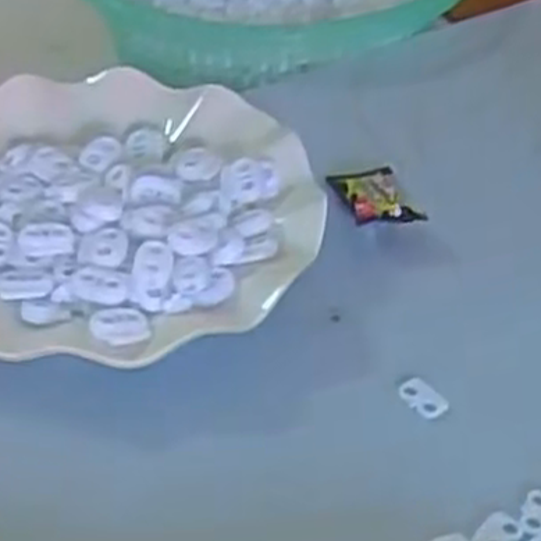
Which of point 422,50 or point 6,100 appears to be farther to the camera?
point 422,50

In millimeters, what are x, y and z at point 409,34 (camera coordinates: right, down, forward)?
(76, -131, 590)

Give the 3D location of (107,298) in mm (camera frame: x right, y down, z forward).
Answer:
(-62, 11, 393)

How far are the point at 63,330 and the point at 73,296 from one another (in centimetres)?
2.0

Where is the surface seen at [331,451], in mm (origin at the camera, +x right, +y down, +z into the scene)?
(22, 65, 375)

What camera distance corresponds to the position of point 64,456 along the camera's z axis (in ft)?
1.23

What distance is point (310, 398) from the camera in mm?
385

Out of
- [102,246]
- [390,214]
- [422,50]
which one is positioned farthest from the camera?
[422,50]

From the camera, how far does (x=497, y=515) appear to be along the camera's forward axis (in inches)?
13.78

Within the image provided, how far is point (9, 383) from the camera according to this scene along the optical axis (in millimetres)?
372

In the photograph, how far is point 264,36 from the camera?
56.8 centimetres

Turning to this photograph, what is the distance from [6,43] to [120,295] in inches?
14.86

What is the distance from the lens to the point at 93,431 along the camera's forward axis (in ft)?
1.21

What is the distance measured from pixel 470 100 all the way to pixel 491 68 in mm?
35

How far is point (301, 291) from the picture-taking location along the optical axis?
0.41m

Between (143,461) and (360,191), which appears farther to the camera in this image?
(360,191)

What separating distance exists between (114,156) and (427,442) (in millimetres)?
183

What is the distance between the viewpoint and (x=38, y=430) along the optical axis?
0.37 m

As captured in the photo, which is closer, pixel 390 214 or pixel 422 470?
pixel 422 470

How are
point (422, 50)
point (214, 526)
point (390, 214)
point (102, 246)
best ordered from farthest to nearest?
point (422, 50)
point (390, 214)
point (102, 246)
point (214, 526)

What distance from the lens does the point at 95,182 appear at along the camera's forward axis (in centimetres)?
44.0

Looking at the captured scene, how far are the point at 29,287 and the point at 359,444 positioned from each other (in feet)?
0.46

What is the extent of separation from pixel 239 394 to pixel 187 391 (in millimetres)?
20
